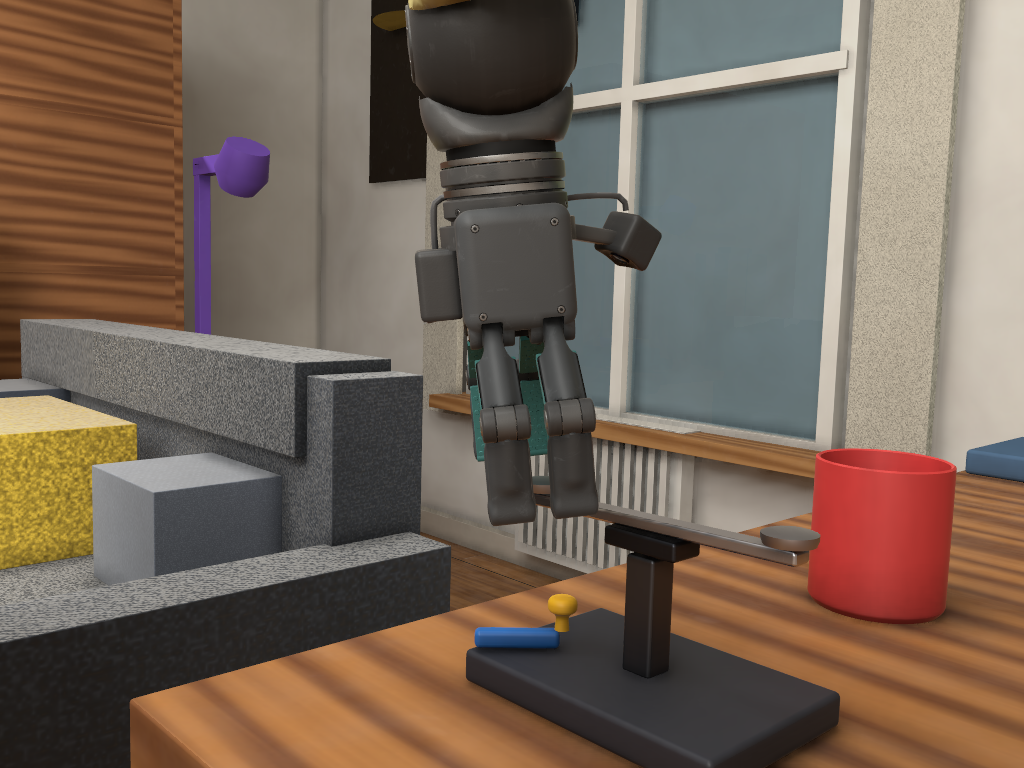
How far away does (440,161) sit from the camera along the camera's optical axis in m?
3.440

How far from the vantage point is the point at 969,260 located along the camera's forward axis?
2.207m

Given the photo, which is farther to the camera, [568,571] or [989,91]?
[568,571]

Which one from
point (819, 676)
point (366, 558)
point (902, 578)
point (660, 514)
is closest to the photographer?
point (819, 676)

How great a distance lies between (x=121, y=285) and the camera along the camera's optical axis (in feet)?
9.267

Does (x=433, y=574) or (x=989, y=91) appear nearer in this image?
(x=433, y=574)

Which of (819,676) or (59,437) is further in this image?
(59,437)

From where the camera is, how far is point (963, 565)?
0.762 meters

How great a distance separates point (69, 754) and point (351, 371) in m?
0.631

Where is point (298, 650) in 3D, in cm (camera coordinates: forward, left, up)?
(122.9, 27.5, -34.3)

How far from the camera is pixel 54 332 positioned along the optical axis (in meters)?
2.141

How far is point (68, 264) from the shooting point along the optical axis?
271.8 centimetres

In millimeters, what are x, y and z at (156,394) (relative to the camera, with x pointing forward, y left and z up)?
(1745, 650, -19)

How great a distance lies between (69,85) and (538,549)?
197.6 cm

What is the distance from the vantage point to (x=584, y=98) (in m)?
2.965

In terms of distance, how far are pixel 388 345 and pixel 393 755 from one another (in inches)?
138.41

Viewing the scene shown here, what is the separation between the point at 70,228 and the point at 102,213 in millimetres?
102

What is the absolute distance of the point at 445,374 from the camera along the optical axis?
348.2cm

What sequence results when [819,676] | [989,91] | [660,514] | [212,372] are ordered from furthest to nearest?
[660,514], [989,91], [212,372], [819,676]

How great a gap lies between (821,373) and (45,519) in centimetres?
179.9

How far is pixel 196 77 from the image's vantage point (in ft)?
12.408

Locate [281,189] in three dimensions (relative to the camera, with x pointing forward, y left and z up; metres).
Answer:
(4.081, 0.985, 0.831)

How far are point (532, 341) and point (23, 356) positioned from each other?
2.200 metres
